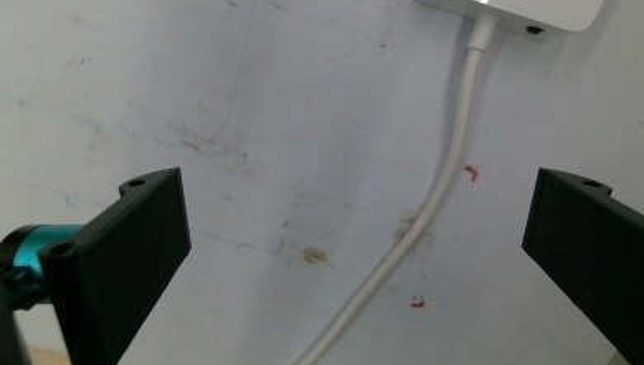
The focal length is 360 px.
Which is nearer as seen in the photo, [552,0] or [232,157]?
[552,0]

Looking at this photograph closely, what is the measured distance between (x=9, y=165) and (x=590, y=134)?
36.3cm

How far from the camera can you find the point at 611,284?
0.243ft

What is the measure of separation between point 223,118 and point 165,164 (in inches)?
1.91

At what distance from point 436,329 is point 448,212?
0.087 meters

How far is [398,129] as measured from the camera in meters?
0.214

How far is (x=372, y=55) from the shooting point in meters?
0.203

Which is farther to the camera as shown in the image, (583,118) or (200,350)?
(200,350)

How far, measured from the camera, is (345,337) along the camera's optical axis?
0.839ft

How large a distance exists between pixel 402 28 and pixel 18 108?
23.7cm

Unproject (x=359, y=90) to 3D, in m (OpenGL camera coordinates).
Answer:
(0.022, 0.054, -0.209)

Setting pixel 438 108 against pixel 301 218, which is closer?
pixel 438 108

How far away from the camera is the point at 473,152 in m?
0.216

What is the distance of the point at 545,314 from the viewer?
24.5cm

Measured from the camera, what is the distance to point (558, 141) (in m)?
0.212

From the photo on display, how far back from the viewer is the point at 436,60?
202mm

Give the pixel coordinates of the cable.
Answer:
(436, 195)

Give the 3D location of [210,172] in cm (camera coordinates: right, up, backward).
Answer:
(-7.0, 0.6, -22.6)
